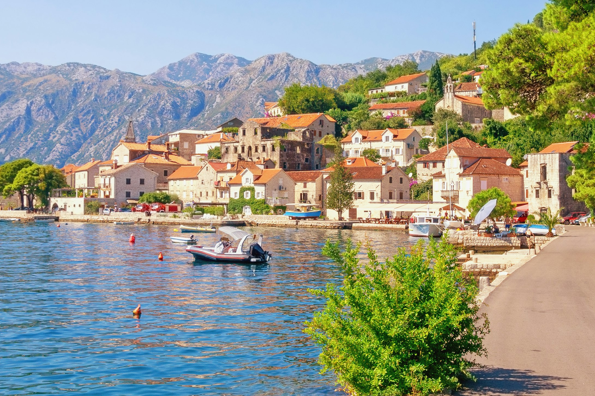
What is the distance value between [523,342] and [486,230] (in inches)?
2166

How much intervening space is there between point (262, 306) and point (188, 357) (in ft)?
36.1

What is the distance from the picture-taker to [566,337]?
559 inches

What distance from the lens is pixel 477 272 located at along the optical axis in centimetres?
3357

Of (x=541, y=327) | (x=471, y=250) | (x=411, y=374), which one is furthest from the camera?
(x=471, y=250)

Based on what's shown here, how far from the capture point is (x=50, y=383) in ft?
59.0

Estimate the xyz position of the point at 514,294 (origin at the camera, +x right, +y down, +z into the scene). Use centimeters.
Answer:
(655, 293, 2157)

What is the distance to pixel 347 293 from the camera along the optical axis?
33.5ft

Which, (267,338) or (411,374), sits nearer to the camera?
(411,374)

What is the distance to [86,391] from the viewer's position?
55.9 feet

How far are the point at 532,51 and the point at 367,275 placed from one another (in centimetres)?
2473

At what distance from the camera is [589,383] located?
1042 cm

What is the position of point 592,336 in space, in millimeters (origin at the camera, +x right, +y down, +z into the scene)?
(5923, 2782, 14190)

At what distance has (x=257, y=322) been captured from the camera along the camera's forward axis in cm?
2679

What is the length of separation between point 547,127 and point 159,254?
3814 cm

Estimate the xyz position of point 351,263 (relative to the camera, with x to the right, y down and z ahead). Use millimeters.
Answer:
(795, 955, 10551)

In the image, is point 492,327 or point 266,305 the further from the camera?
point 266,305

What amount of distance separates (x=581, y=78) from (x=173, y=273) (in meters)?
27.8

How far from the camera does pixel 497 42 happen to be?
32.7m

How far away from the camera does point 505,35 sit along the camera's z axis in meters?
33.5

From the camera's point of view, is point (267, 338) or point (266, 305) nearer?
point (267, 338)

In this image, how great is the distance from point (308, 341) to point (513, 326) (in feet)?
26.8

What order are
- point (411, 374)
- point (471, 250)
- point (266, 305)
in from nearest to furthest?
point (411, 374), point (266, 305), point (471, 250)
